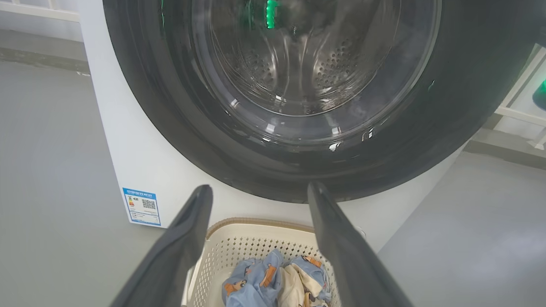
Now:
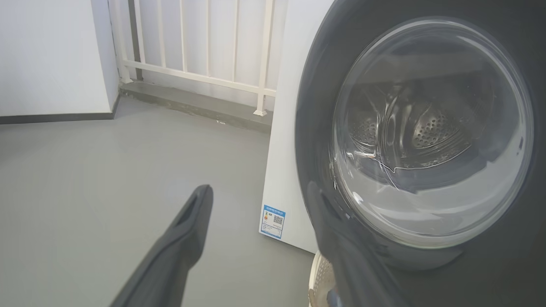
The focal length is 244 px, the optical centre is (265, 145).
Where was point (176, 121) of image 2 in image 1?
[18, 78]
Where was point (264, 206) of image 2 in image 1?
[124, 189]
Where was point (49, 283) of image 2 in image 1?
out of view
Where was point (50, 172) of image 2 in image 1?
out of view
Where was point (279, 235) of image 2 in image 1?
[158, 222]
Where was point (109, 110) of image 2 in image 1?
out of view
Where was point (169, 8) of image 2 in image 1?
out of view
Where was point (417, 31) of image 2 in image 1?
out of view
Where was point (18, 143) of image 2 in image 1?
out of view
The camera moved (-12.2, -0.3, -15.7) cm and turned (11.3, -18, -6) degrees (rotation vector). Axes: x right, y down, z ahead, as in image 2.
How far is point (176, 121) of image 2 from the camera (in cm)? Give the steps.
Same point in image 1: (18, 78)
Lens distortion: too large to triangulate
Depth by eye ≈ 138.6 cm
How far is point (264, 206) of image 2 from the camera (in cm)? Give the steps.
Same point in image 1: (124, 189)
Lens distortion: small
With the camera's turn undone = (124, 189) rotated by (-11.3, 18, 6) degrees = (203, 222)
Parallax in x = 203 - 264 = -61 px
Pixels from centre = 203 - 265 = -62 px
Depth = (focal length * move right - pixels from centre * move ahead) / parallax = (244 * (-12.2) - (-62) * (-15.7)) / (-61) = (-2976.8 - 973.4) / (-61) = -3950.2 / (-61) = 64.8 cm
